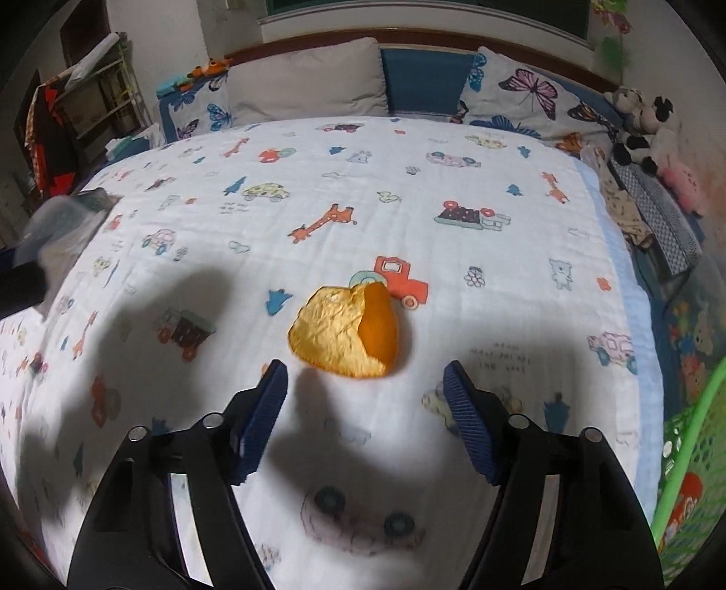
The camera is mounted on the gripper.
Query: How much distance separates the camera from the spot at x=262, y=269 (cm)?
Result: 17.3 centimeters
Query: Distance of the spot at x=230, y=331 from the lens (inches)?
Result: 5.8 inches
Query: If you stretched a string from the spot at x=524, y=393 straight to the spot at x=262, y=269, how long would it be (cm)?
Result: 16.9 centimeters
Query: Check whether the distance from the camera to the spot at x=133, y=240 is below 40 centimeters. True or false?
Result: true
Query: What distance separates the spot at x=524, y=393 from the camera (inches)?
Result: 4.6 inches
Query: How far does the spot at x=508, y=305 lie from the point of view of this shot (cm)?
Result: 14.6 centimeters
